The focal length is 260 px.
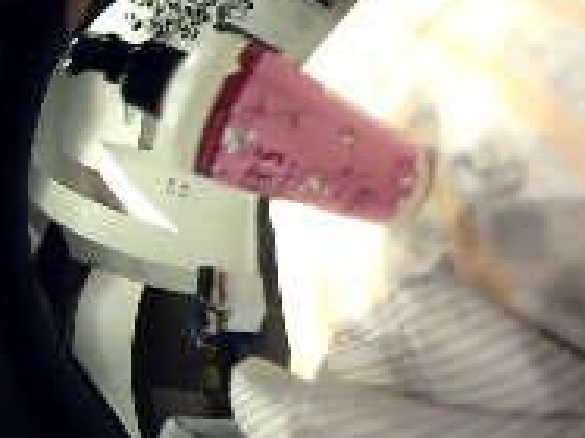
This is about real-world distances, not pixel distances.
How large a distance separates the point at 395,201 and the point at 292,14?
266.0 centimetres

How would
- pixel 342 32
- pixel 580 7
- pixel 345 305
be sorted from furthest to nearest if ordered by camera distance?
pixel 342 32 → pixel 345 305 → pixel 580 7

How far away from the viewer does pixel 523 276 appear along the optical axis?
0.232ft

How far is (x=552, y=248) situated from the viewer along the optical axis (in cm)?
6.1

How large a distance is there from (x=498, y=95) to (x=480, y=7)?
98 mm

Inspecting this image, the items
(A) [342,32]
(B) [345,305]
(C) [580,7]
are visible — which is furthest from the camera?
(A) [342,32]

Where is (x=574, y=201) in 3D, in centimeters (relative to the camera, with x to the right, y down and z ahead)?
(10.1, -0.2, 5.3)

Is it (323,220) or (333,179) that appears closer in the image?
(333,179)

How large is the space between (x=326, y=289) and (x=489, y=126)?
0.569ft

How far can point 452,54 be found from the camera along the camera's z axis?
0.423 feet

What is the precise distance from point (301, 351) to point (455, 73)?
0.896 ft

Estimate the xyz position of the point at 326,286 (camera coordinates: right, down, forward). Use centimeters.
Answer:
(2.6, 5.6, 21.4)

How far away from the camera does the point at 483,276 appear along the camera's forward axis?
0.295 ft

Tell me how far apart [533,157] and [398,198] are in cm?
7.5

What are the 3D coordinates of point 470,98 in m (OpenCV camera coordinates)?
(0.097, -0.070, 0.110)

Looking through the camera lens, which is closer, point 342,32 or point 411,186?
point 411,186

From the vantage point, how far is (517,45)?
0.261ft

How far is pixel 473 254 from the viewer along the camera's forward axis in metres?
0.096

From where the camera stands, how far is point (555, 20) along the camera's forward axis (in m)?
0.054

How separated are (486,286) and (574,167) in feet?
0.217

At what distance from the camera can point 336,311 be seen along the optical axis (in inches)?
7.70

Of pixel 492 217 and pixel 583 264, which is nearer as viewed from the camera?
pixel 583 264

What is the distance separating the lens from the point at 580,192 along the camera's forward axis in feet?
0.166
